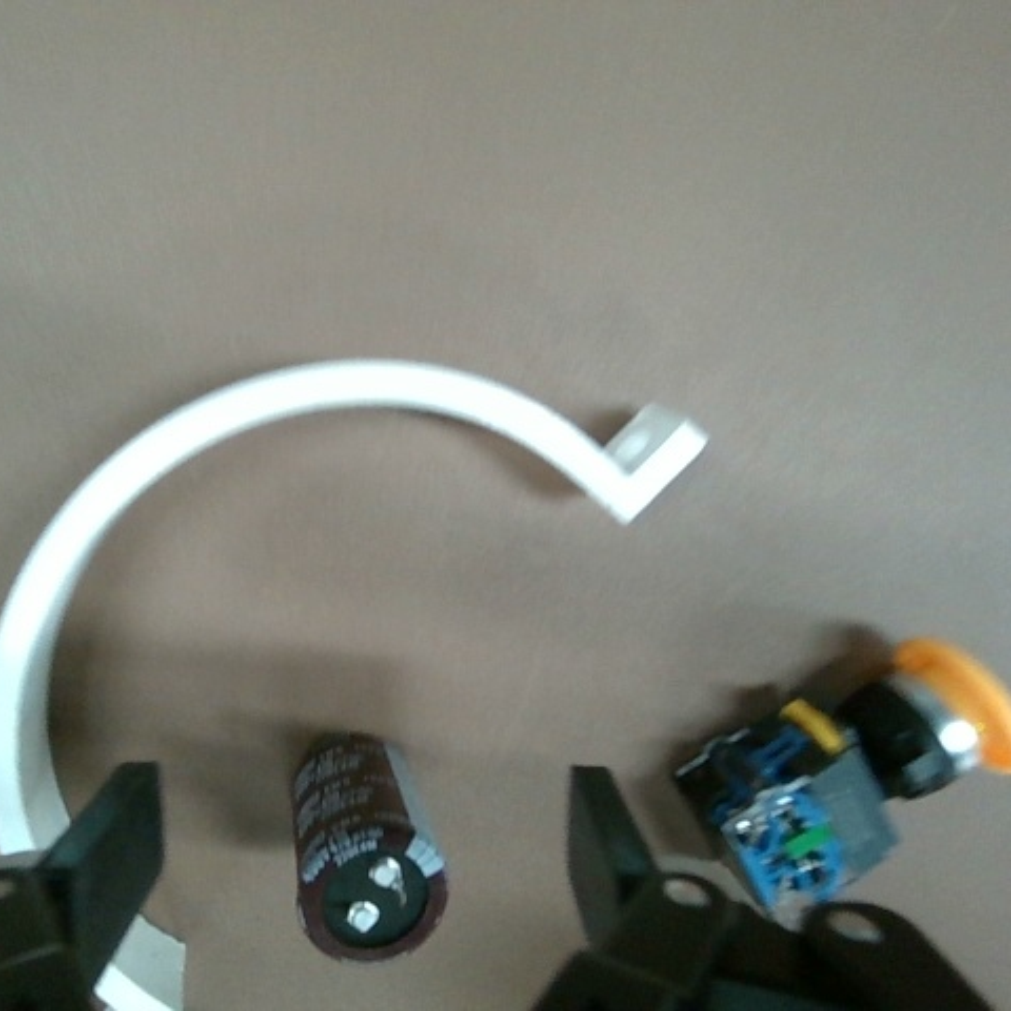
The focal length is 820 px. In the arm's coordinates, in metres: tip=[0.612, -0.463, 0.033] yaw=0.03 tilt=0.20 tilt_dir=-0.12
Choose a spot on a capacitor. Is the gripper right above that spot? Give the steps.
Capacitor: at (369, 858)
Going straight down, the gripper lands at: (364, 823)
Gap right in the image ≈ -0.001 m
Gap up in the image ≈ 0.000 m
Image right, in the arm's axes = (cos(yaw), sin(yaw)) = (cos(0.03), sin(0.03)) = (1.000, 0.030)
Image up, in the arm's axes = (-sin(yaw), cos(yaw)) = (-0.030, 1.000)
Move = gap right · image right + gap up · image up = -0.001 · (1.000, 0.030) + 0.000 · (-0.030, 1.000) = (-0.001, 0.000) m
Goal = tip + move = (0.612, -0.463) + (-0.001, 0.000) = (0.611, -0.463) m
Distance to move = √((-0.001)² + 0.000²) = 0.001 m
Lined up (within 0.02 m)? 0.001 < 0.02, so yes
